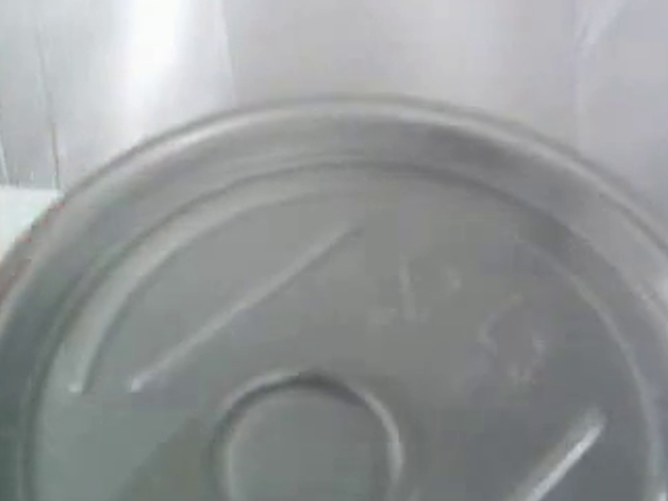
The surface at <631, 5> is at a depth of sixty-three centimetres.
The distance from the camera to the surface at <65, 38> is seventy-six centimetres.
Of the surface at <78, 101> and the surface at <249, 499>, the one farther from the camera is the surface at <78, 101>.
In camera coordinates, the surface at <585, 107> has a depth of sixty-seven centimetres.
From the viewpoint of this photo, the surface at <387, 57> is sixty-nine centimetres away.
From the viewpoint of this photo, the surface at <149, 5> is seventy-two centimetres away.
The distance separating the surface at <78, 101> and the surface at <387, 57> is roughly twenty-five centimetres.
